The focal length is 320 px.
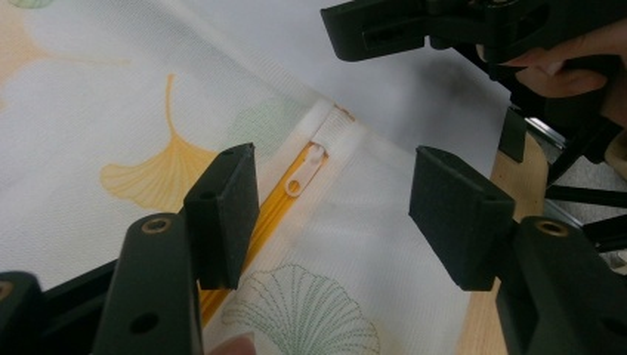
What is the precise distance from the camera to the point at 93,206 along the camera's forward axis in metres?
0.110

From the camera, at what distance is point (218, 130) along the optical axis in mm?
137

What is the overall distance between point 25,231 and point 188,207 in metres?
0.075

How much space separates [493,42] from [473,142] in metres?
0.098

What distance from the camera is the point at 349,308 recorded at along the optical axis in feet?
0.410

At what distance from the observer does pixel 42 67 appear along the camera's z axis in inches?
4.88

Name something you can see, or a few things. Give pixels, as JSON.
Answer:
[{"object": "orange zipper band", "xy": [277, 200]}]

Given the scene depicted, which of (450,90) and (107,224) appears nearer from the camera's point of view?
(107,224)

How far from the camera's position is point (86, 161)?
0.378 ft

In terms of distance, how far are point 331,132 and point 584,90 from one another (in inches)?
5.03

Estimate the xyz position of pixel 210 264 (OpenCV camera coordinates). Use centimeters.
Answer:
(-2.3, 1.9, 7.2)

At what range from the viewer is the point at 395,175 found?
0.160m

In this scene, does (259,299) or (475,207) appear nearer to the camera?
(475,207)

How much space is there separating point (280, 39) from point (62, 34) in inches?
3.84

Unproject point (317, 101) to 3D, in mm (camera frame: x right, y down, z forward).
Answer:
(2, -39, 164)

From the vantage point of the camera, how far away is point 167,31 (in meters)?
0.151

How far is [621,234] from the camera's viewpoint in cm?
118.4

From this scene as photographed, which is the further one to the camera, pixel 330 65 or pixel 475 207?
pixel 330 65
